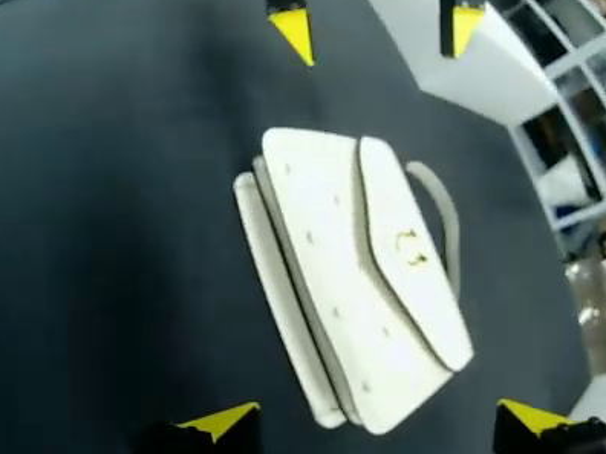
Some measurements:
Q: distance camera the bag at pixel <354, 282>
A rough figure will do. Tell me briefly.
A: Approximately 191 mm.
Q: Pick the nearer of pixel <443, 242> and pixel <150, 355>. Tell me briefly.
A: The closer one is pixel <150, 355>.
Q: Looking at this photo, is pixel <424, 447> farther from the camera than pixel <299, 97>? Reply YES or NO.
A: NO
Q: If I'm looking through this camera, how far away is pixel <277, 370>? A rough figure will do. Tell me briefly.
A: 202 mm.
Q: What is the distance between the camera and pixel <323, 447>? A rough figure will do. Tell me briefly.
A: The camera is 189 mm from pixel <323, 447>.
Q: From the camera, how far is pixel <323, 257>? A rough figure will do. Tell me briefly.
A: I'd say 187 mm.
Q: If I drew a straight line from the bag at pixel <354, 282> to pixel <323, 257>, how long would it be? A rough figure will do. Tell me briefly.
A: About 24 mm.
